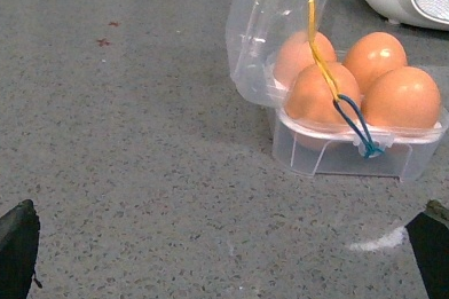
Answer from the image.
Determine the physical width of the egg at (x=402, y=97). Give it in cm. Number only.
4.0
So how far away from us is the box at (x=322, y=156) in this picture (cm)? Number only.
26.2
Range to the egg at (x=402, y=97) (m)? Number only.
0.249
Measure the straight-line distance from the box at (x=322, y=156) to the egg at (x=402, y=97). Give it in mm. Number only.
53
